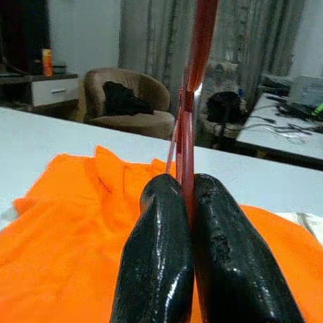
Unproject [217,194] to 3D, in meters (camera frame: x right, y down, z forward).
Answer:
(0.016, 0.009, 0.078)

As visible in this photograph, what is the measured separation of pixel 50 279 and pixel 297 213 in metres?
0.28

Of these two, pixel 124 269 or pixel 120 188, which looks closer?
pixel 124 269

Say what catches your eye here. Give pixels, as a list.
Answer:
- red wire (191, 81)

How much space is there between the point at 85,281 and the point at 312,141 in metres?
0.81

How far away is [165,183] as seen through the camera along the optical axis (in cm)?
8.1

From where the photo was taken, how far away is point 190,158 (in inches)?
3.58

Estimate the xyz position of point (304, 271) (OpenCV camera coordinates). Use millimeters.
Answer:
(125, 96, 238)

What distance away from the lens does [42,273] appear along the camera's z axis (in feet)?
0.77

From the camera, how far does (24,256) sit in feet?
0.82

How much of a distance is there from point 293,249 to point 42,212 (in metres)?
0.26

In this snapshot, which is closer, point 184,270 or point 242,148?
point 184,270

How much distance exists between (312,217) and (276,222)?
0.06 metres

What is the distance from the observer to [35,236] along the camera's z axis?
0.884 feet

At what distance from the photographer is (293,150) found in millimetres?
730

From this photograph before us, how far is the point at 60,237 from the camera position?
0.902 feet

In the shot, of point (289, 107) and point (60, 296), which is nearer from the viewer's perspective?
point (60, 296)

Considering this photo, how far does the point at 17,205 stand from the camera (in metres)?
0.33
